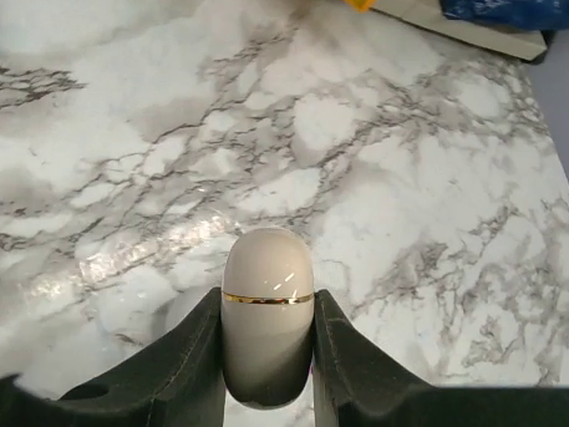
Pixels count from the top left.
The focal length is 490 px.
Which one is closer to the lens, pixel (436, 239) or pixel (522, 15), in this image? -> pixel (436, 239)
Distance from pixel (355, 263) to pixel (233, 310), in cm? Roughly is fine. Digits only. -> 24
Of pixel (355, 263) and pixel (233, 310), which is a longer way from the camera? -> pixel (355, 263)
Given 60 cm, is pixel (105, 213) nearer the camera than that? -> Yes.
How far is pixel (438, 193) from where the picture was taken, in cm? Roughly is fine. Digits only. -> 43
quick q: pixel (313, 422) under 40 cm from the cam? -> Yes.
